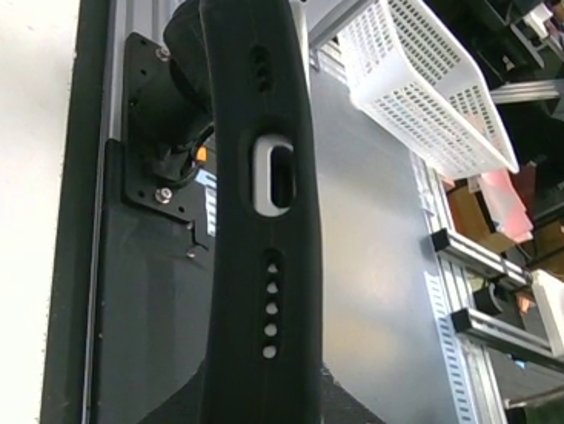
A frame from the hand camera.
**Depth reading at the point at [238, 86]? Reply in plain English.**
Approximately 3.7 inches.

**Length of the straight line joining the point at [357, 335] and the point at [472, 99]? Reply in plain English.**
Roughly 23.9 inches.

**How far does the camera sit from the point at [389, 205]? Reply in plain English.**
The depth is 32.6 inches.

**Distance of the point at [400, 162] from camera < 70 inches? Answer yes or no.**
yes

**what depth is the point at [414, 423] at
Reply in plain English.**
25.0 inches, roughly.

